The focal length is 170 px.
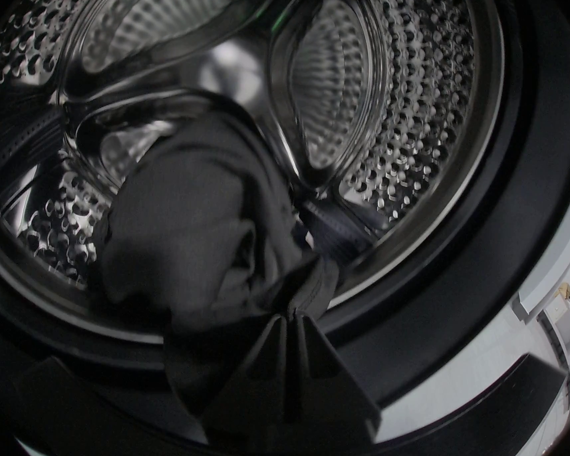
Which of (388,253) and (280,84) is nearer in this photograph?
(388,253)

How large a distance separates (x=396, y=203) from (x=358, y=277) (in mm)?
184

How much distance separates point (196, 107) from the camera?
6.89 inches

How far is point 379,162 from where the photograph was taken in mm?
257

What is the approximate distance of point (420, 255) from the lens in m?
0.104

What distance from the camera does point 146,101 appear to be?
148mm

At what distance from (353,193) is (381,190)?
0.052 metres

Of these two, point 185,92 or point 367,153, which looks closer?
point 185,92

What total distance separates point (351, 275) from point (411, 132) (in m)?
0.249

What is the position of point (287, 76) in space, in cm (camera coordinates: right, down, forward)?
(0.3, -19.4, 17.6)

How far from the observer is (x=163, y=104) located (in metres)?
0.160

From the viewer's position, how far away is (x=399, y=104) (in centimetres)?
20.8

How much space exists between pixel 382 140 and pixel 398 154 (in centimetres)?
4.1

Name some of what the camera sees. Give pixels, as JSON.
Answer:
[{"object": "dark garment", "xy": [180, 234]}, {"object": "drum", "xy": [400, 66]}]

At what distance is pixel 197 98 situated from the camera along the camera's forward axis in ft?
0.554

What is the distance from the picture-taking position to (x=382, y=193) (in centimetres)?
25.5

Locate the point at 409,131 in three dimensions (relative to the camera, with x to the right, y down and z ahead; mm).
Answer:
(193, -149, 208)

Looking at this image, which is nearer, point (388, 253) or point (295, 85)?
point (388, 253)
